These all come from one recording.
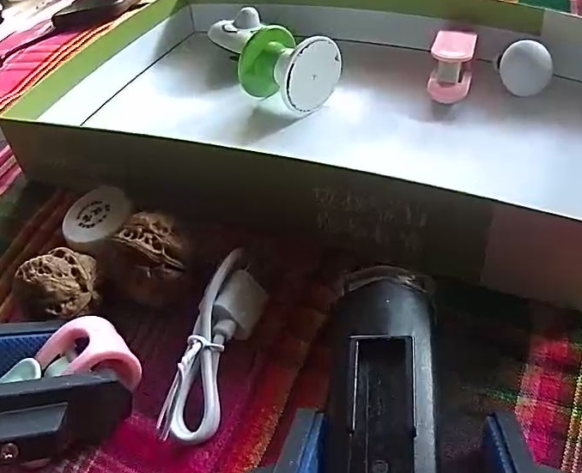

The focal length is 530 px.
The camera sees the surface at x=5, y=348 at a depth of 13 cm.
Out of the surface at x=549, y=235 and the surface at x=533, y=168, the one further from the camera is the surface at x=533, y=168.
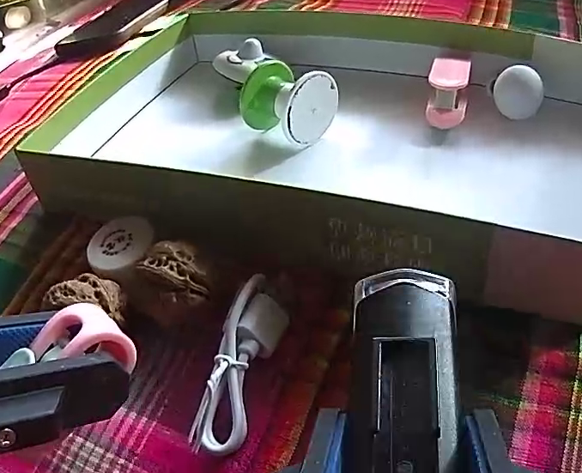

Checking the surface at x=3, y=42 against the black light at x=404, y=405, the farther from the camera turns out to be the surface at x=3, y=42.
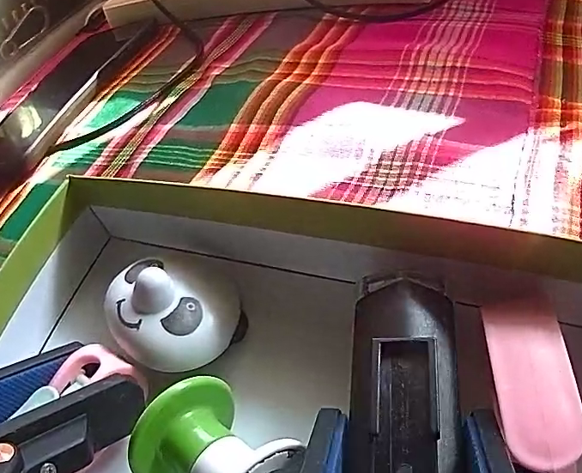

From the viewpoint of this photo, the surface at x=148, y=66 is 32 cm away.
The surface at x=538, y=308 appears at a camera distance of 11 cm.
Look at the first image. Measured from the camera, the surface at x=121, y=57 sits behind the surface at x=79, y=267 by 11 cm.
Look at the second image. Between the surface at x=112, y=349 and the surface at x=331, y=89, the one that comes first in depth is the surface at x=112, y=349.
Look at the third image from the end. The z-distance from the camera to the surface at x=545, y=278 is 13 cm.
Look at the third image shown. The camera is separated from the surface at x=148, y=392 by 15 cm.
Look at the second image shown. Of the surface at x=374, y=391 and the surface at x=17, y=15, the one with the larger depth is the surface at x=17, y=15.
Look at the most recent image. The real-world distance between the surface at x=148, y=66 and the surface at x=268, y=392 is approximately 25 cm.
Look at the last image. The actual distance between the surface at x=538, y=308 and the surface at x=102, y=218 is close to 16 cm.
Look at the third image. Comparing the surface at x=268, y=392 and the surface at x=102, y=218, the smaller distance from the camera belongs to the surface at x=268, y=392.
